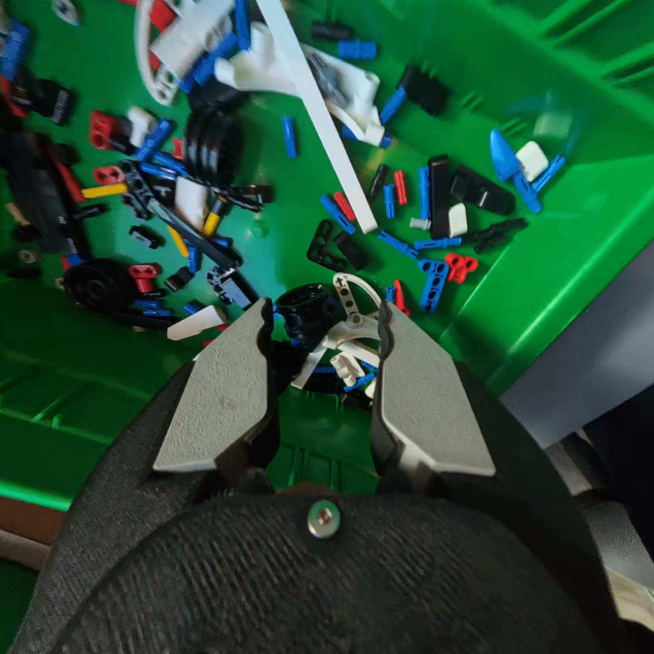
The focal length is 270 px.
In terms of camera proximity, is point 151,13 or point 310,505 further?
point 151,13

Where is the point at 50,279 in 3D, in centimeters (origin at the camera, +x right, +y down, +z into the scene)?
(-17.0, -2.9, 16.8)

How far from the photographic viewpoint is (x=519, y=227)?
14.5cm

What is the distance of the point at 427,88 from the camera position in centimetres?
11.9

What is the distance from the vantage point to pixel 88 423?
0.12 meters

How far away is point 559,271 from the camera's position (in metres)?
0.12

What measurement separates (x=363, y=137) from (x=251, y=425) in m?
0.12

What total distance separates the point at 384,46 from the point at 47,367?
0.702 feet

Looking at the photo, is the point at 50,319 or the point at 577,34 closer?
the point at 577,34

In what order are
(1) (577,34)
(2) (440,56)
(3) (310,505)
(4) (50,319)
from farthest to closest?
(4) (50,319) > (2) (440,56) > (1) (577,34) > (3) (310,505)

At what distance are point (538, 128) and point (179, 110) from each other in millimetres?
162

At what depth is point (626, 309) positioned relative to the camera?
17.2 cm

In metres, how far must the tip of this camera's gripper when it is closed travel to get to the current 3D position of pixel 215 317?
0.07

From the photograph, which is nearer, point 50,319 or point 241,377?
point 241,377

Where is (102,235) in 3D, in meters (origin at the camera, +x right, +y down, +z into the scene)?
(-0.128, -0.052, 0.156)

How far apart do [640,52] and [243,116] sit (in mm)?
138

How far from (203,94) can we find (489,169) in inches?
5.49

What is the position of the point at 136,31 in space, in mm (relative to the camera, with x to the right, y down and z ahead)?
(-82, -127, 118)

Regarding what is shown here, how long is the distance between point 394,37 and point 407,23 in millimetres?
11

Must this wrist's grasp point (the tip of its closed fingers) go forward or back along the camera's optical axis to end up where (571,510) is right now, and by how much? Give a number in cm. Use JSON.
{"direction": "back", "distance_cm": 9.8}

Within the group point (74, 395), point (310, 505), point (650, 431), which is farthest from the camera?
point (650, 431)

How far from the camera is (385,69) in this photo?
12.1cm

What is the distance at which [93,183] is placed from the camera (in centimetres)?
14.5

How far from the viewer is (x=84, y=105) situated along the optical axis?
0.425 feet

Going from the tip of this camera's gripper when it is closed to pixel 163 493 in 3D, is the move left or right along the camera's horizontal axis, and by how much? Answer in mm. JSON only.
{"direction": "left", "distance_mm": 34}

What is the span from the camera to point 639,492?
0.674ft

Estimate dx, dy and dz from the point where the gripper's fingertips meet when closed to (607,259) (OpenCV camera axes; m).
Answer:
(0.112, -0.012, -0.043)
